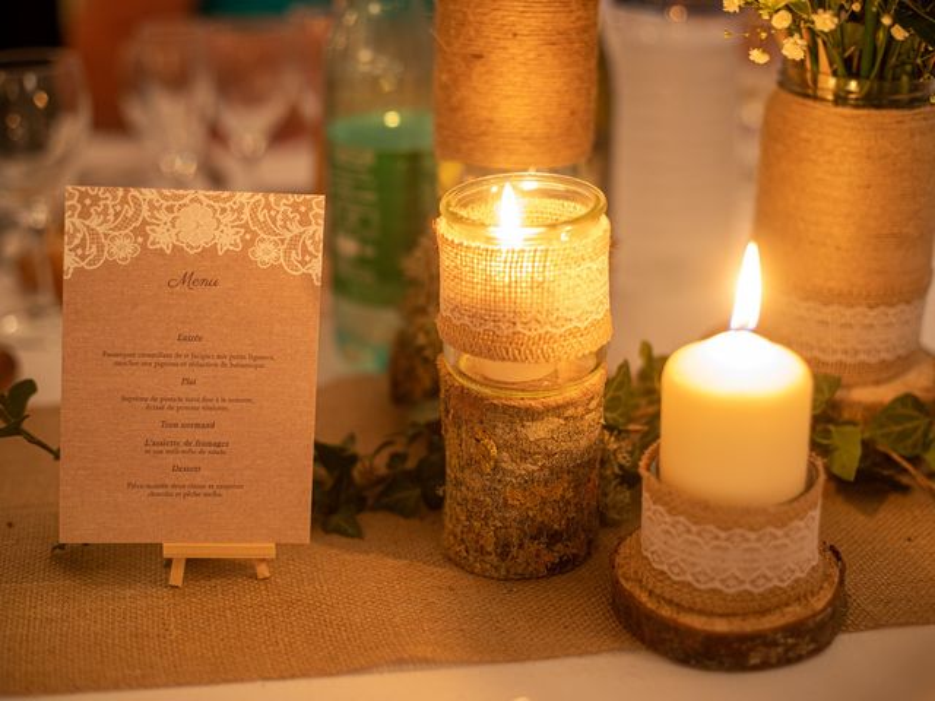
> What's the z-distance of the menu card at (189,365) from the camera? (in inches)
The camera is 34.8 in from the menu card at (189,365).
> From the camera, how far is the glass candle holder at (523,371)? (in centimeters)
Depth: 88.1 cm.
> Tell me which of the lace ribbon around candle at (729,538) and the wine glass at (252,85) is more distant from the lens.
The wine glass lies farther out.
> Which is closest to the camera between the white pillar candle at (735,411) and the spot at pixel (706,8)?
The white pillar candle at (735,411) sits closer.
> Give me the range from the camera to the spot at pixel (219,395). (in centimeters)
It's 88.5 cm away.
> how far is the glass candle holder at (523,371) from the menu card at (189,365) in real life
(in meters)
About 0.145 m apart.
